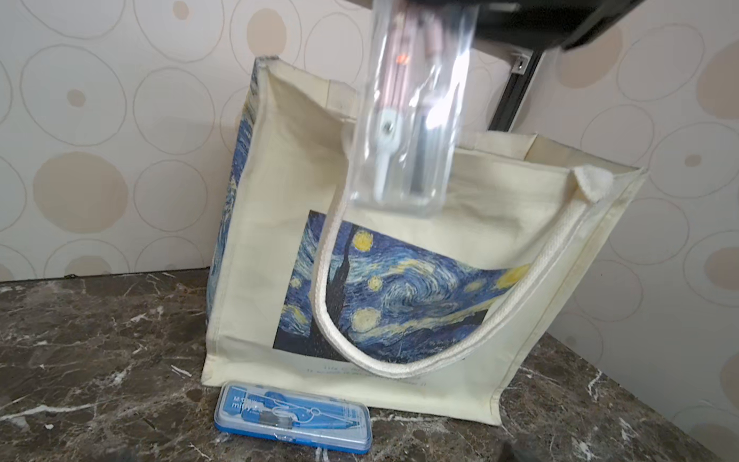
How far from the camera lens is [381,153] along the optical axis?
0.169m

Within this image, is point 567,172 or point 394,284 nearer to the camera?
point 567,172

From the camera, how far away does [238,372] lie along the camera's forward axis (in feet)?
1.181

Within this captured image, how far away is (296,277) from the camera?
1.042 feet

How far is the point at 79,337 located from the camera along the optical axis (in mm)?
344

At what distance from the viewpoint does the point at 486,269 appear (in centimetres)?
32.8

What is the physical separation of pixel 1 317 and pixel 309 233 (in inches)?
14.09

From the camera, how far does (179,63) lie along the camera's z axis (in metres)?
0.444

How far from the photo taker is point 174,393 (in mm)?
328

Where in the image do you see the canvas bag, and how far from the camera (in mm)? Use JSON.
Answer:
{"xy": [503, 210], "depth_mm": 308}

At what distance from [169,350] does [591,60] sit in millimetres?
829

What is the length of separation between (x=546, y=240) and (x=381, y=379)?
0.714 feet

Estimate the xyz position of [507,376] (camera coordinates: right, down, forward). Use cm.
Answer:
(16.2, 16.6, 44.6)

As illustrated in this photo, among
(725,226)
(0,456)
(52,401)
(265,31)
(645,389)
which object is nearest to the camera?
(0,456)

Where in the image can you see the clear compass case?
(410, 111)

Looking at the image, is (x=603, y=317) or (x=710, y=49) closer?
(x=710, y=49)

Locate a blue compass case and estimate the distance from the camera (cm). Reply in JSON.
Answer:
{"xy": [291, 416], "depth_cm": 33.7}

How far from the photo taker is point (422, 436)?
0.391 m

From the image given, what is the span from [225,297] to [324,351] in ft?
0.381

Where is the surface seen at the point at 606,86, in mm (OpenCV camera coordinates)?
(406, -232, 720)
